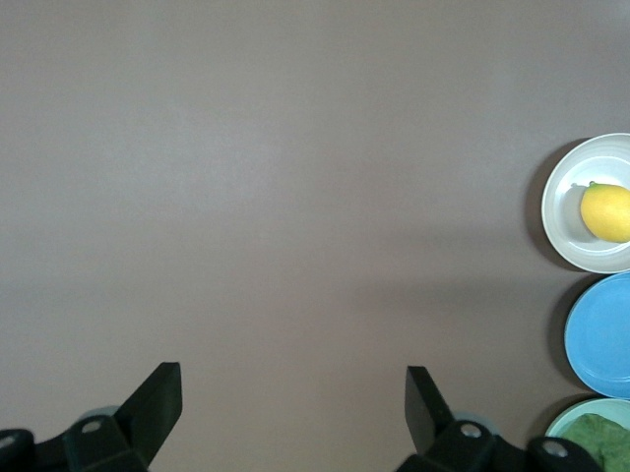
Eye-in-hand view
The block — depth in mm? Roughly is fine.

not in view

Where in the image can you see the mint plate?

column 563, row 420

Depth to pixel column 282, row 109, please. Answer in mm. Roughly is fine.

555

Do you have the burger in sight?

no

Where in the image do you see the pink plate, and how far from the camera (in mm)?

not in the image

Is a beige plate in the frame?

yes

